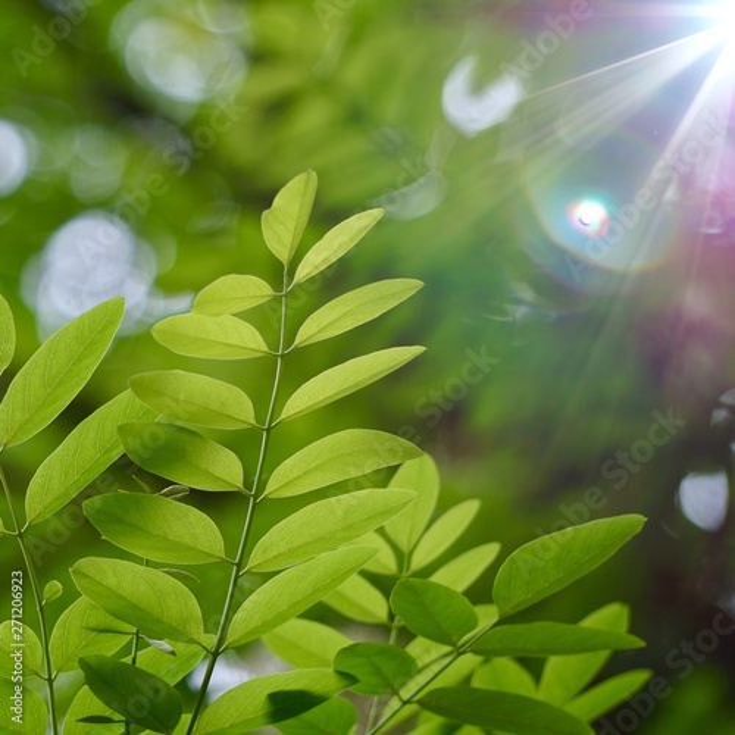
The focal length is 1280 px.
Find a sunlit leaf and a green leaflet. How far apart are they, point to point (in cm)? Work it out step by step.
Sunlit leaf: at (325, 526), depth ≈ 29.9 cm
Green leaflet: at (550, 640), depth ≈ 30.5 cm
Difference in the image plane ≈ 6.0 cm
Depth difference = 30.5 − 29.9 = 0.6 cm
Straight-line distance = √(difference in the image plane² + depth difference²) = √(6.0² + 0.6²) = 6.0 cm
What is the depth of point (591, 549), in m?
0.297
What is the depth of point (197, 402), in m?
0.308
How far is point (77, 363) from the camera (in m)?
0.317
